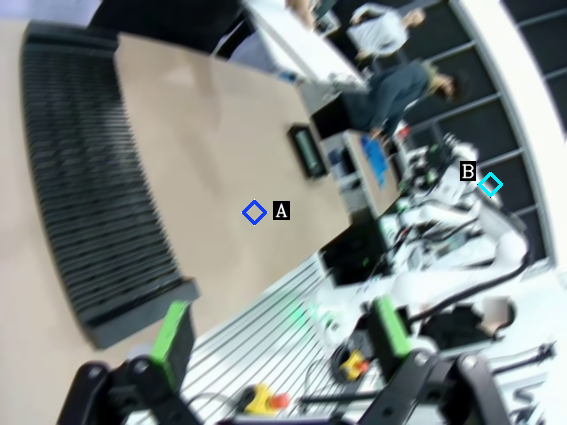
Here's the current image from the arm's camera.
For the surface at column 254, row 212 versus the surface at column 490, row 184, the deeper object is the surface at column 490, row 184.
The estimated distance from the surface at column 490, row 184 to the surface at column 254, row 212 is 454.5cm.
